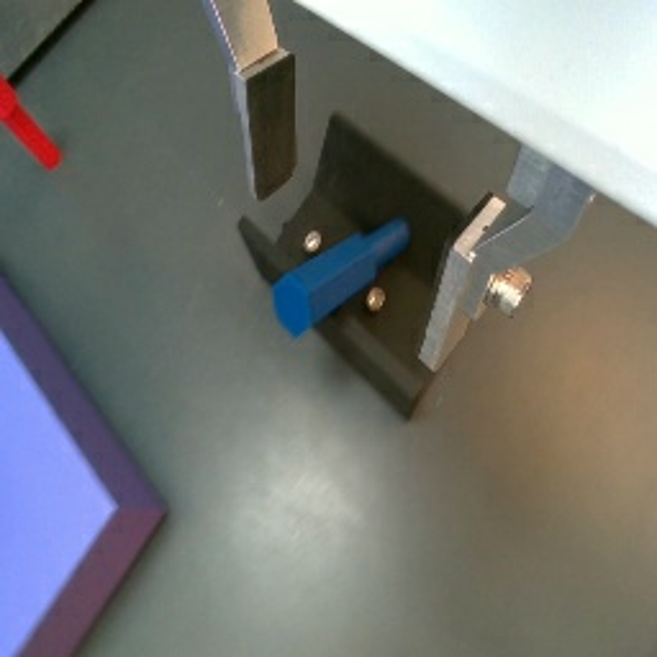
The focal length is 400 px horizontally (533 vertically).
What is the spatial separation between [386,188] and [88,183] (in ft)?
0.760

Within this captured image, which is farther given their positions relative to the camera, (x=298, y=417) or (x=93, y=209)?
(x=93, y=209)

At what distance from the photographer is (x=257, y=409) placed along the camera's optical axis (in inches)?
9.71

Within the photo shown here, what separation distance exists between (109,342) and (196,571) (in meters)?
0.129

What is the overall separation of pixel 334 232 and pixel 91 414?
174 mm

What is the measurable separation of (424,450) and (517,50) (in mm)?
185

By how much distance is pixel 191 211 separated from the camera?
0.291 m

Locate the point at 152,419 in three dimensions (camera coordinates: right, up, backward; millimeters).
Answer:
(-106, -42, -254)

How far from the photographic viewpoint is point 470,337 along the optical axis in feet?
0.792

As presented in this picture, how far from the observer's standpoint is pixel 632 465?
0.212m

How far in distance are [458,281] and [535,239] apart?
20 millimetres

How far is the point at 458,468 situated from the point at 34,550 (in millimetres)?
215

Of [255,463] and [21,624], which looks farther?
[255,463]

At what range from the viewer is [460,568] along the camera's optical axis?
0.210m

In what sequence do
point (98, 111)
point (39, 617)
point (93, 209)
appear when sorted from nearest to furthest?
point (39, 617)
point (93, 209)
point (98, 111)

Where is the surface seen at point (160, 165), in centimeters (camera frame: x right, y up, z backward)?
(-12.3, 9.5, -30.6)

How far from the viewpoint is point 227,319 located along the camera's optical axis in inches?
10.44

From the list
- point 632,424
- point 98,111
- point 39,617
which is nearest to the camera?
point 39,617

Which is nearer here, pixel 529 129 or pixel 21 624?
pixel 529 129

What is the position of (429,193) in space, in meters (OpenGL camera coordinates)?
(0.062, 0.059, -0.228)

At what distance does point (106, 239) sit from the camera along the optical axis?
294 millimetres

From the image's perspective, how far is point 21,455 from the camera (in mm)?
200

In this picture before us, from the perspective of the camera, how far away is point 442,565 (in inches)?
8.34
